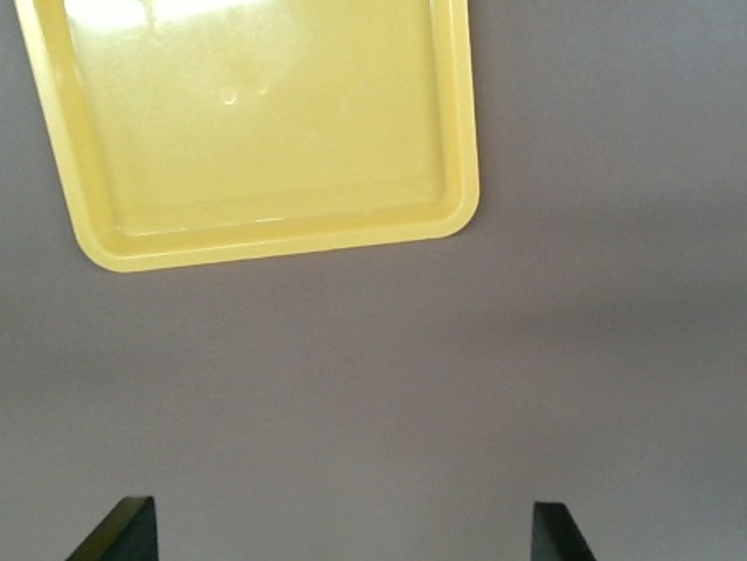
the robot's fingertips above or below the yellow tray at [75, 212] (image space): below
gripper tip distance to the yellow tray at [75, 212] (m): 0.449
